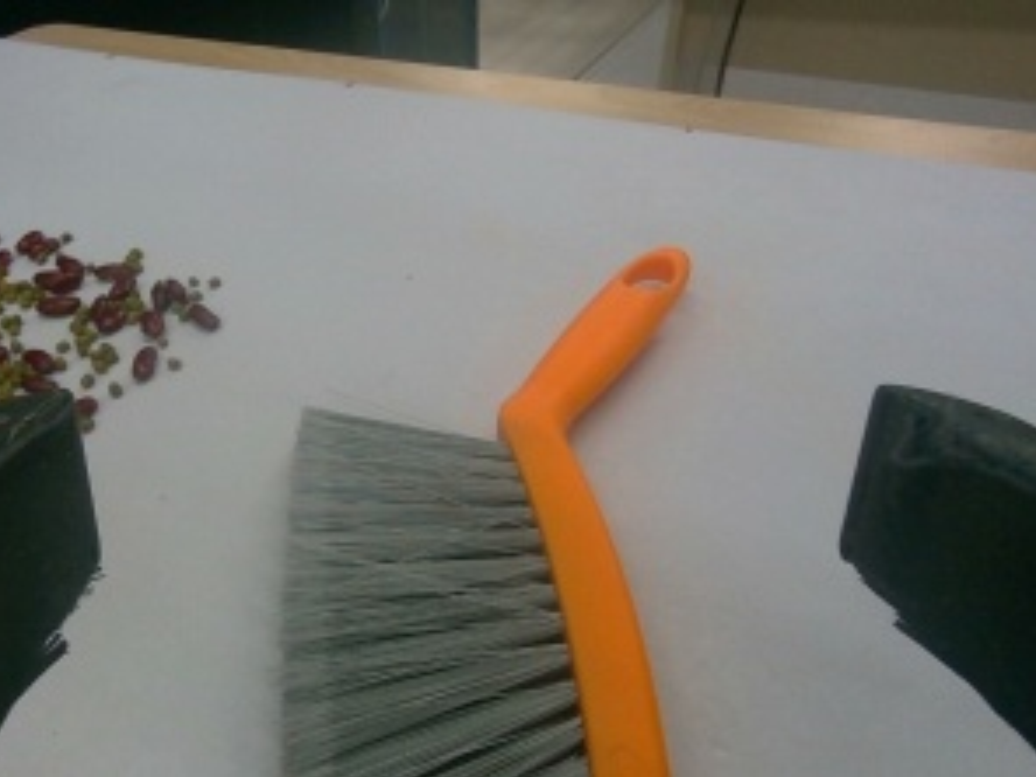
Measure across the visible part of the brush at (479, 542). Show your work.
Real size: about 8.1 cm
Endpoints: (293, 536), (615, 547)
Apparent size = sqrt((615 - 293)^2 + (547 - 536)^2) = 322 px
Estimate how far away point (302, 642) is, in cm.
17.7
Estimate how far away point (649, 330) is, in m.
0.250
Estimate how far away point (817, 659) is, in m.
0.170
